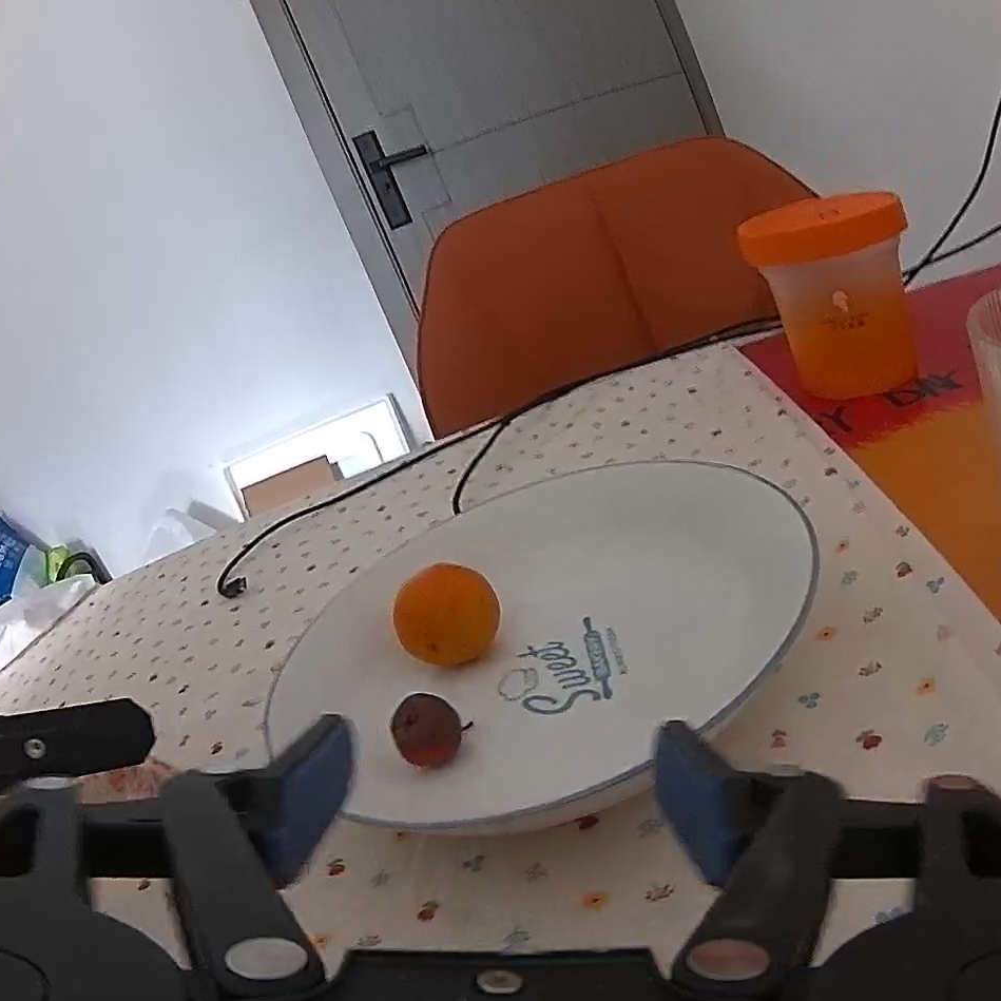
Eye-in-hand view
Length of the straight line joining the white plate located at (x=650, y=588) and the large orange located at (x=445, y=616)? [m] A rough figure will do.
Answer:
roughly 0.08 metres
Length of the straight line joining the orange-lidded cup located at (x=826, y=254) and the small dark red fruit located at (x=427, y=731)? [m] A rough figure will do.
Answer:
roughly 0.32 metres
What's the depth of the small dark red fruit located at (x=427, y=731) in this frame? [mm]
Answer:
I'd say 265 millimetres.
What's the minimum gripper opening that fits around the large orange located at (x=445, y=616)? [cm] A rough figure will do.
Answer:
Around 4 centimetres, I'd say.
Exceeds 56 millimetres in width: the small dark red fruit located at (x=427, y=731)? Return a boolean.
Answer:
false
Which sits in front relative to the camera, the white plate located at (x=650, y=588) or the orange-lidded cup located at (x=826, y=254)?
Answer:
The white plate is closer to the camera.
